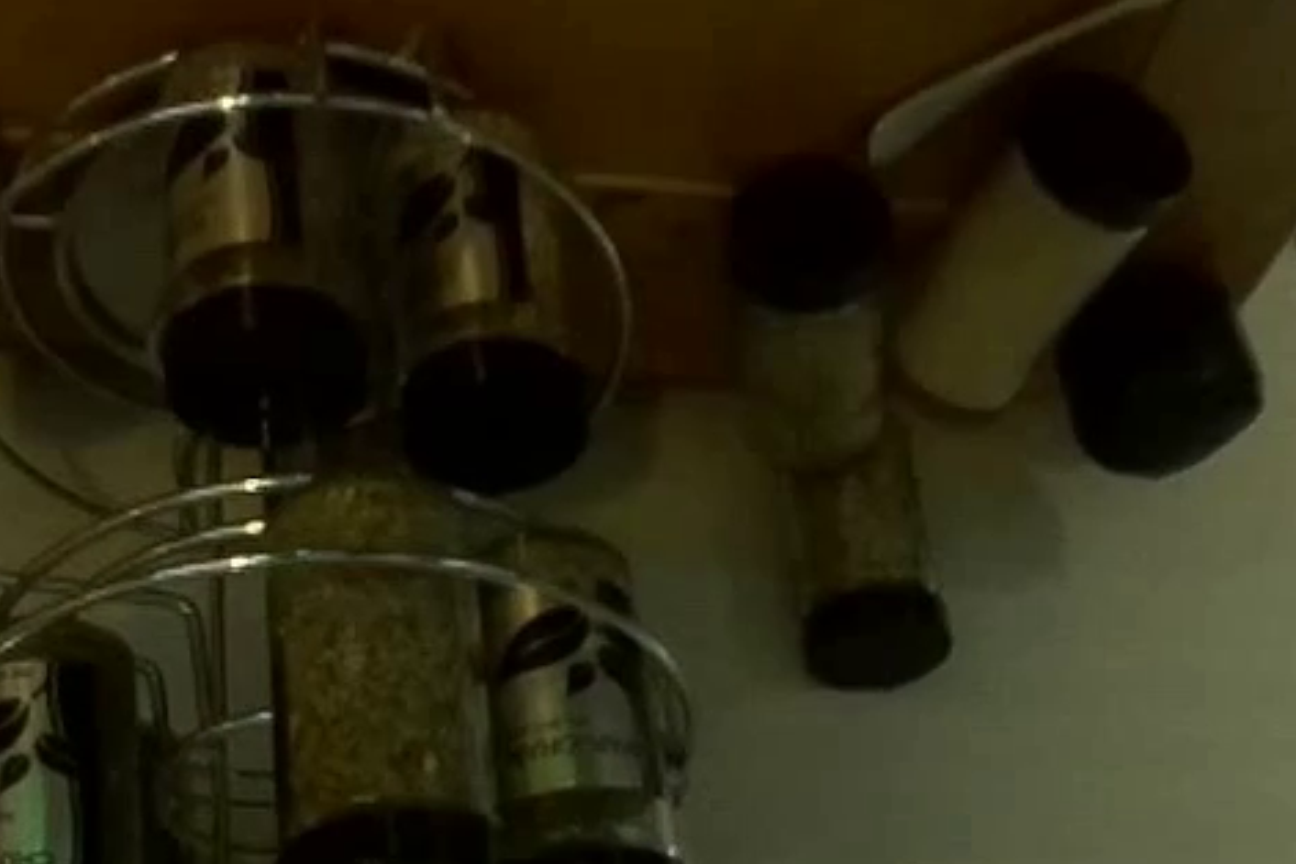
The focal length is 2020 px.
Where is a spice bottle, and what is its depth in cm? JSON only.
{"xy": [488, 367], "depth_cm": 45.1}
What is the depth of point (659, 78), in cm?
51.5
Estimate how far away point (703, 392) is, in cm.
64.3
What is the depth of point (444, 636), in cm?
39.6
